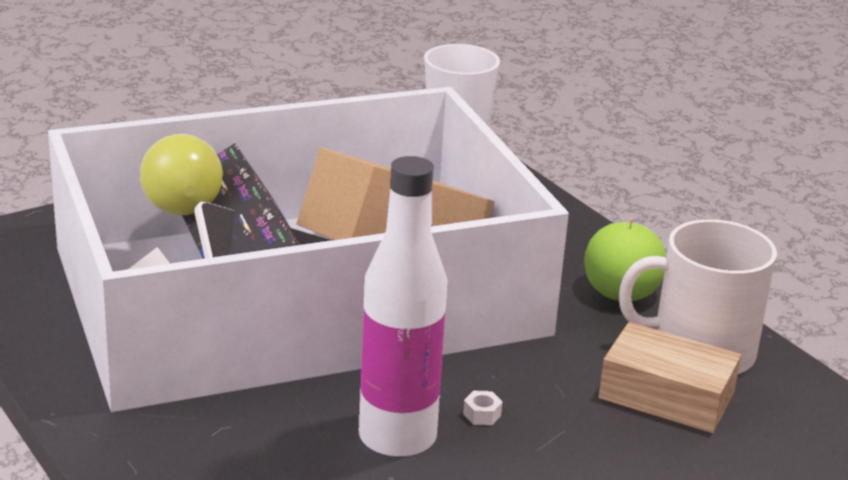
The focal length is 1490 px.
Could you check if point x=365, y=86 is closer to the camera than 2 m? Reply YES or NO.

NO

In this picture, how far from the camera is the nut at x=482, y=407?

Around 1.2 m.

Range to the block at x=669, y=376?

It's about 1.2 m away.

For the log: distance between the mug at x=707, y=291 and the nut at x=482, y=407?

That's roughly 0.2 m.

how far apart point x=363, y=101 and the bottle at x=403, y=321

Estimated: 0.4 m.

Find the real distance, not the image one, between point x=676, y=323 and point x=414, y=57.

About 2.7 m apart.

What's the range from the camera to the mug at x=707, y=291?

That's 1.2 m.

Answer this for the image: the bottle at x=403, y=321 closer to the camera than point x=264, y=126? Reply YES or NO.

YES

